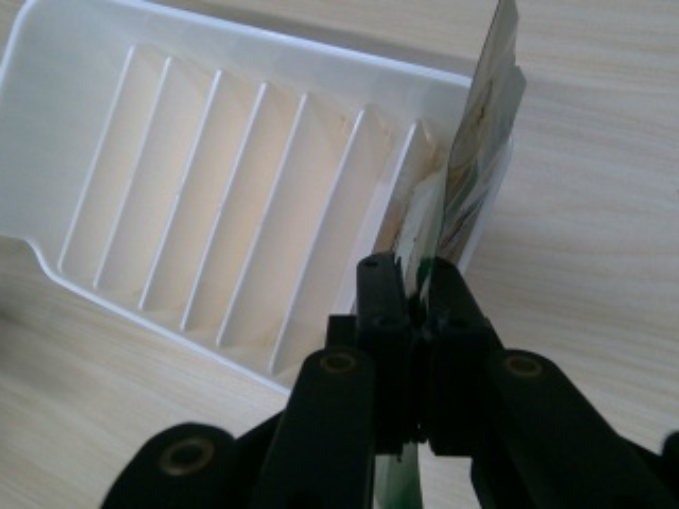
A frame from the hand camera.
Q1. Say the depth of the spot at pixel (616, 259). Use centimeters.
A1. About 21.8 cm.

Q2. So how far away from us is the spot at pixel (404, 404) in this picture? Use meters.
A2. About 0.078 m.

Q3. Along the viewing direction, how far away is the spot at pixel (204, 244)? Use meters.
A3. About 0.231 m.

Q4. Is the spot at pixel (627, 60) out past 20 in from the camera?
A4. No.

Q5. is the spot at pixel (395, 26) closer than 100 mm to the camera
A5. No.

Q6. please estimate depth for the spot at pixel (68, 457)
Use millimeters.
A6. About 314 mm.

